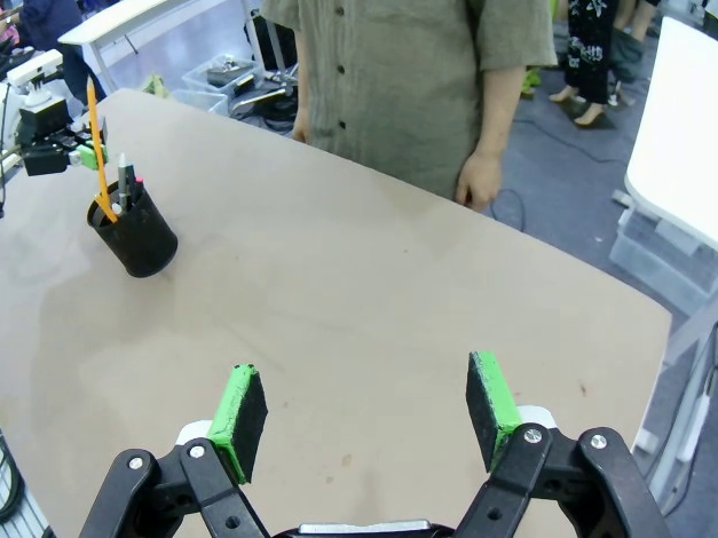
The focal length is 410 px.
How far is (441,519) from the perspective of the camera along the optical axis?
29.1 cm

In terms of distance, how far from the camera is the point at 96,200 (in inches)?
15.44

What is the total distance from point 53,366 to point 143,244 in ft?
0.659

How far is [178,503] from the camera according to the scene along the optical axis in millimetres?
87

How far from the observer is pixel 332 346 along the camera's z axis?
39.8 cm

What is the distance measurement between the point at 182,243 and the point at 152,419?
230mm

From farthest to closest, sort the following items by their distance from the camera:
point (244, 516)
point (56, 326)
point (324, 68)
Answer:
point (324, 68) → point (56, 326) → point (244, 516)

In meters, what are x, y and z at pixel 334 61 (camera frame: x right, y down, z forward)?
(-0.037, -0.326, 0.597)

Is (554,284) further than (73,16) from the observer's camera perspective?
No

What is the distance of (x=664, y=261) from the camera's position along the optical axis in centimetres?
133.1

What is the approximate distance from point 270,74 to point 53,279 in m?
2.376

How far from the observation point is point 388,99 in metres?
0.592

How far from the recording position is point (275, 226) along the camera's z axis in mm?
499

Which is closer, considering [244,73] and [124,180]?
[124,180]

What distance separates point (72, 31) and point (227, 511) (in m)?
2.644

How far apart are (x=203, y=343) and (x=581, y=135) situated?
2140 mm

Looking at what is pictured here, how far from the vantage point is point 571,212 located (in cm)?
159.8

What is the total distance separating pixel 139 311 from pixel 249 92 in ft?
7.710

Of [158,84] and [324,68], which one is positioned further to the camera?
[158,84]

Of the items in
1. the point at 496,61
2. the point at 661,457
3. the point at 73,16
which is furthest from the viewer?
the point at 73,16

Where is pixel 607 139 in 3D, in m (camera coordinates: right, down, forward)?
(1.320, -0.699, 1.869)

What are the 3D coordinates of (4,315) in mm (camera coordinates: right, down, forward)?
(-548, 67, 470)

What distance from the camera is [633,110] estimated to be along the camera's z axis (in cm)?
202.8
